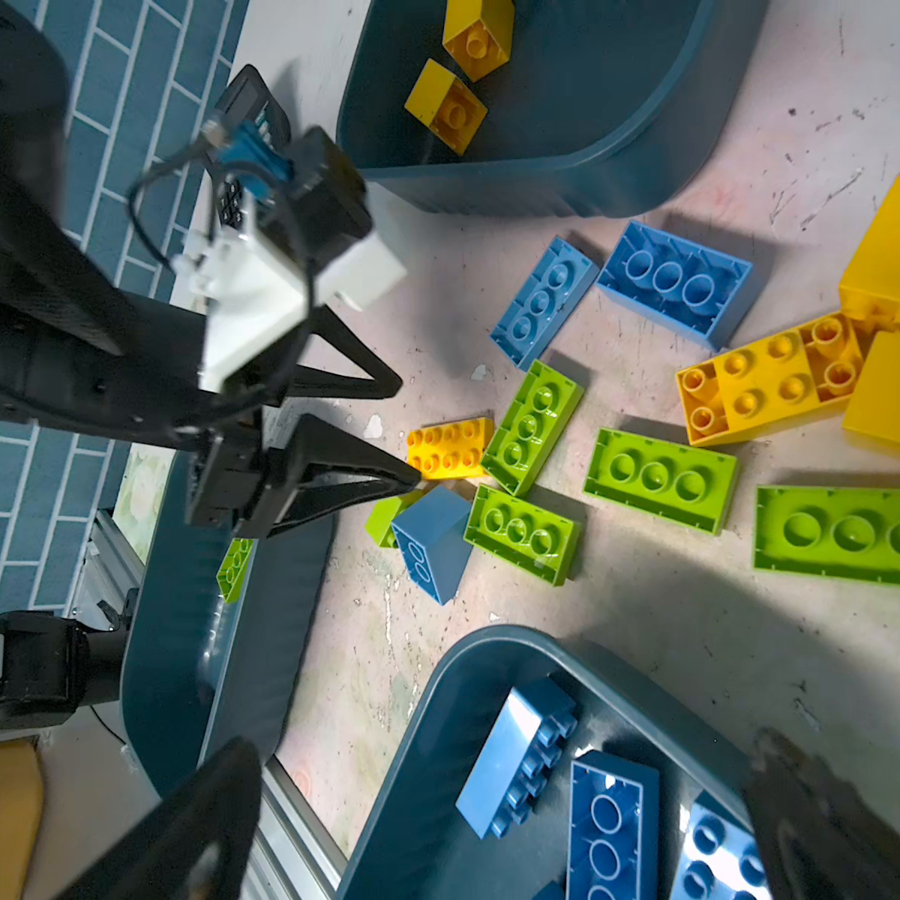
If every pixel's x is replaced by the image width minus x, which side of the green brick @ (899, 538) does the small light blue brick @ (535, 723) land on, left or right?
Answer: right
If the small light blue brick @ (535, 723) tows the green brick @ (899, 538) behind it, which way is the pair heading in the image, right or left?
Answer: left
